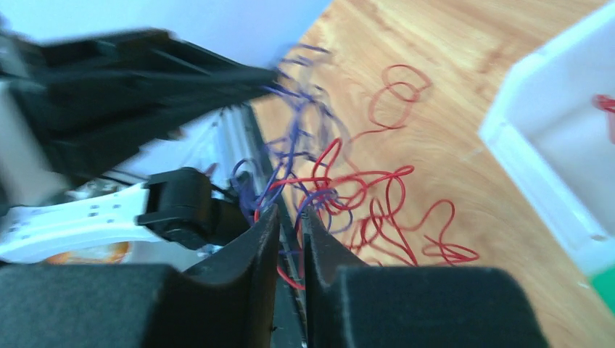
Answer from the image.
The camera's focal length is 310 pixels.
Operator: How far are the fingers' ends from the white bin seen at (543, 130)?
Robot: Distance is 22.0 cm.
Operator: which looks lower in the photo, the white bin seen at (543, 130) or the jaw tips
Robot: The jaw tips are lower in the photo.
